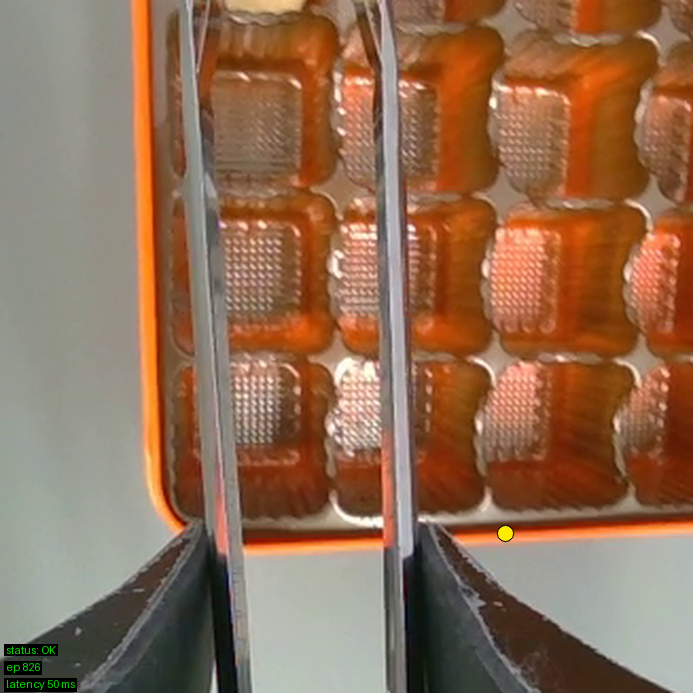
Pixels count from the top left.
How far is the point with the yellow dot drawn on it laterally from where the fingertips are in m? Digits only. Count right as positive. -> 0.050
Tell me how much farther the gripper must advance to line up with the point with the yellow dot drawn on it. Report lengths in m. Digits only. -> 0.043
